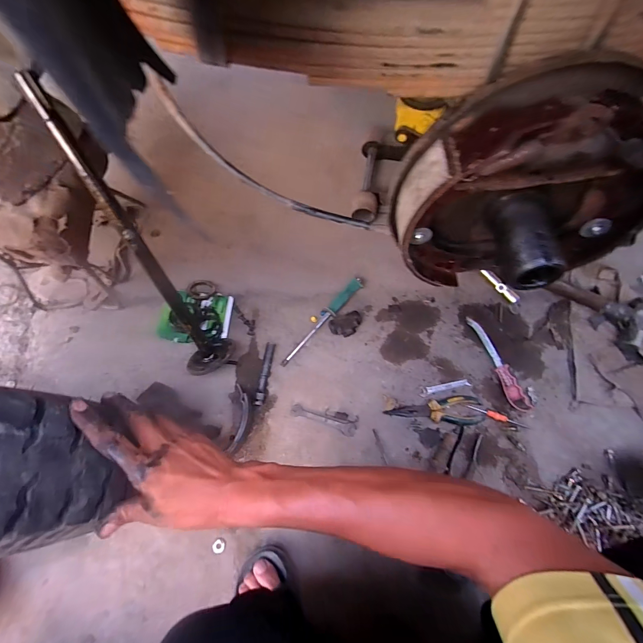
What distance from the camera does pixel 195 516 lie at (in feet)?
0.987

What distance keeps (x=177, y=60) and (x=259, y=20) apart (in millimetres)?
851

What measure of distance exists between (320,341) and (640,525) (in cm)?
66.7

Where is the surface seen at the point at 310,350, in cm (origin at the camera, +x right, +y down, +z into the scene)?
(-2.4, 6.3, 69.1)

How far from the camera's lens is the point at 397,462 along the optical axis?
2.016ft

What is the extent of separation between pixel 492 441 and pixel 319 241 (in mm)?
558

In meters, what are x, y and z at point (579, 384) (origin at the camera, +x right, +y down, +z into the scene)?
(0.526, 0.129, 0.653)

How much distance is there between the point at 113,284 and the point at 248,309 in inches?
12.26

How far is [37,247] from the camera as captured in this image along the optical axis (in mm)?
509

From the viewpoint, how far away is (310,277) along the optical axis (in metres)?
0.745

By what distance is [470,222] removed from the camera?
349 mm

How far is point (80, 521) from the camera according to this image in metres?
0.289

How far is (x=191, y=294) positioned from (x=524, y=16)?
0.669 meters

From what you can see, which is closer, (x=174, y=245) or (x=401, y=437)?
(x=401, y=437)

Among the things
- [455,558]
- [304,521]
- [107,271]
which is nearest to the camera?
[455,558]

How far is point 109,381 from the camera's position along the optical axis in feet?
2.172

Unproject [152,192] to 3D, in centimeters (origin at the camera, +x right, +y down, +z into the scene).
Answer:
(-42.4, -32.4, 80.2)

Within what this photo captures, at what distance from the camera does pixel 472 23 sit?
9.96 inches

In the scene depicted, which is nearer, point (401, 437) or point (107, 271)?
point (401, 437)

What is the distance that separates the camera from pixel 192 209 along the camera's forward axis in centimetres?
80.4

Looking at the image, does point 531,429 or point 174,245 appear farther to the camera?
point 174,245

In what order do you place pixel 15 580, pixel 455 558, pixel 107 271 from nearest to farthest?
pixel 455 558 → pixel 15 580 → pixel 107 271

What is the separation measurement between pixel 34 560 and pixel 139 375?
33.8 centimetres
